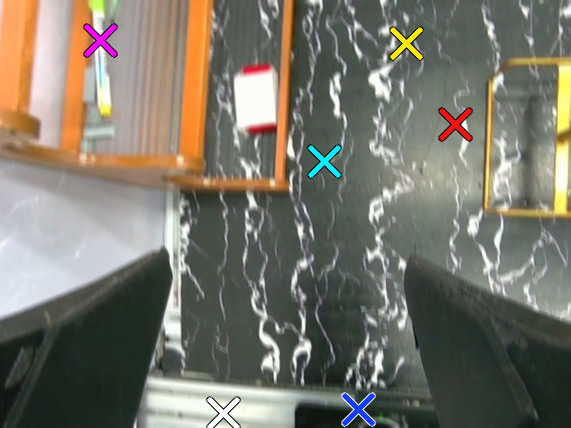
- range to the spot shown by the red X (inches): 17
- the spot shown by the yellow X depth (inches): 18
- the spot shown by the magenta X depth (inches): 14
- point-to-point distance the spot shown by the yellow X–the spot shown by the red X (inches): 4
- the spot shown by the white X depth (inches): 20
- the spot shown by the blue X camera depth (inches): 18
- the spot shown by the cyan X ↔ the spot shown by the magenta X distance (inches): 10
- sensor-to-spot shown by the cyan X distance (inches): 18
